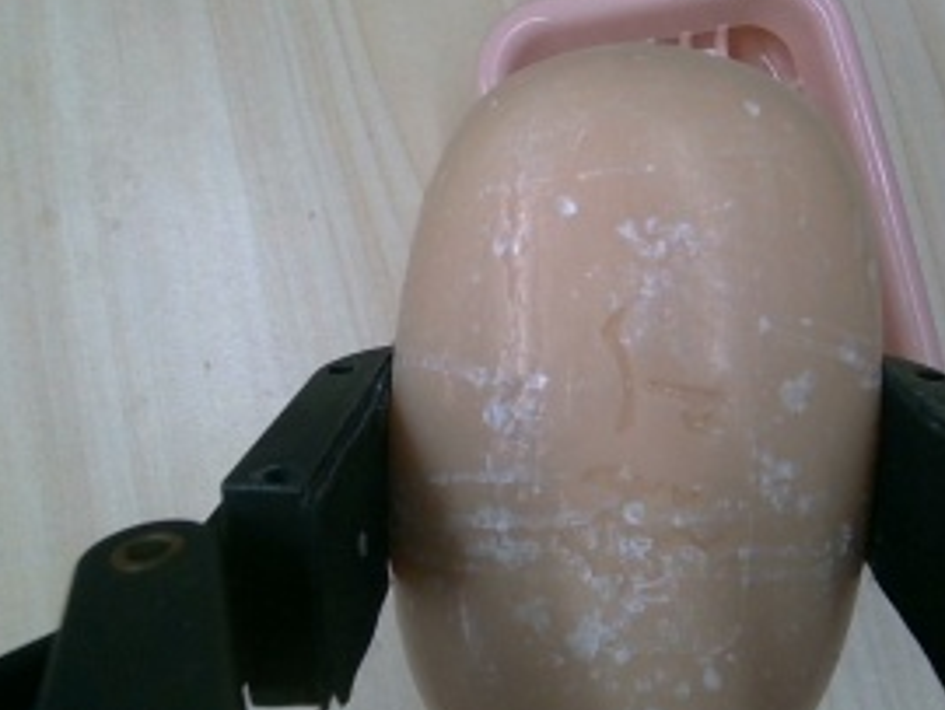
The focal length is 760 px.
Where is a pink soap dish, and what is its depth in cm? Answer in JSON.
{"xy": [747, 8], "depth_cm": 16.7}
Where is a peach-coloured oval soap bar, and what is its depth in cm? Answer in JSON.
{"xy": [635, 407], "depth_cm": 7.1}
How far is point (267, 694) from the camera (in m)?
0.070
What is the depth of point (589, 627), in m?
0.071
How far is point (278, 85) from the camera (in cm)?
19.8
